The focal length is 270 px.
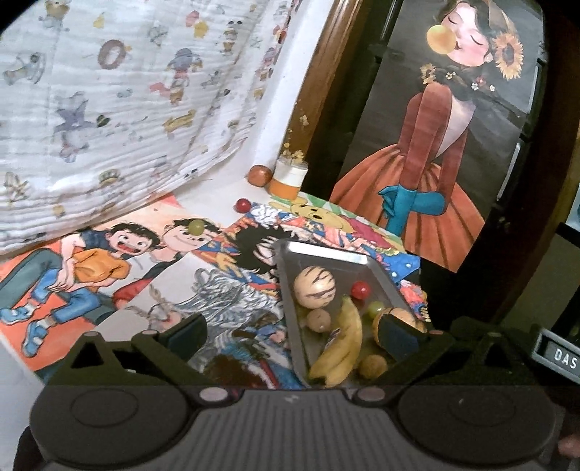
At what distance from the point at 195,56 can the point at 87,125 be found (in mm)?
190

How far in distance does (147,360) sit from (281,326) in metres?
0.221

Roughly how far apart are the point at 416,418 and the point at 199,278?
0.963ft

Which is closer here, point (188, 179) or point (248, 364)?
point (248, 364)

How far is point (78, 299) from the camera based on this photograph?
0.204 metres

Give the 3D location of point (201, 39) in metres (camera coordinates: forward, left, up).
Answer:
(0.279, 0.130, 0.303)

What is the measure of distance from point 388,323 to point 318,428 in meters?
0.088

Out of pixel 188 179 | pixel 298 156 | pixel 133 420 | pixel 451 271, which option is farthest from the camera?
pixel 451 271

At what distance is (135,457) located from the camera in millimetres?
33

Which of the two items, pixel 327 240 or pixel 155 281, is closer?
pixel 155 281

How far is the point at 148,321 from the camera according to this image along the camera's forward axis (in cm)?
22.5

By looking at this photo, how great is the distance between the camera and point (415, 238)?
949 millimetres

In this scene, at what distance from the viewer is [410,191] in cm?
89.4

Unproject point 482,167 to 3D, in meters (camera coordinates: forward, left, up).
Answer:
(0.777, -0.700, 0.307)

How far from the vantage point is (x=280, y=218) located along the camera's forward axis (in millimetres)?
547

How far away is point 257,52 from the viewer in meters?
0.449

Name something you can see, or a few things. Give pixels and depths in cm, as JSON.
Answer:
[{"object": "orange-and-white cup", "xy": [288, 178], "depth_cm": 66.9}, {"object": "painted-dress poster", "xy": [428, 174], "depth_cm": 85.3}, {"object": "metal tray", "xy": [384, 275], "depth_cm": 45.4}]

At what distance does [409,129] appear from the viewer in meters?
0.814
